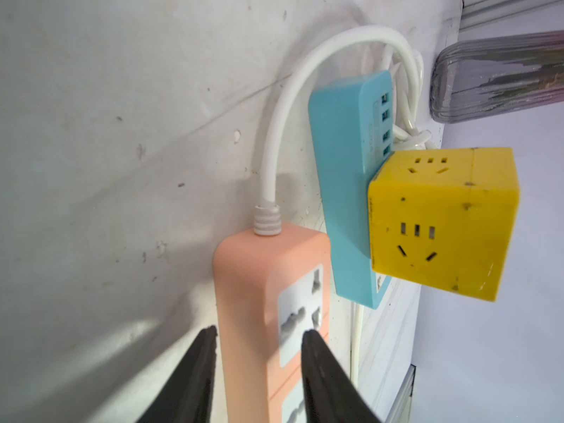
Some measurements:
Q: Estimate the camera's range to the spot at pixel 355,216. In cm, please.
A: 16 centimeters
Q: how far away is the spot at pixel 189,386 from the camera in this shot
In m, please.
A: 0.06 meters
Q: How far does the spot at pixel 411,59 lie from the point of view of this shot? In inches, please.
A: 7 inches
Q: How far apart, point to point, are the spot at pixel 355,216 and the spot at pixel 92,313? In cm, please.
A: 14 centimeters
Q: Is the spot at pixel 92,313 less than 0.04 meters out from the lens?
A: Nope
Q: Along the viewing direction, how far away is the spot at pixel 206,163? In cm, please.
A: 9 centimeters
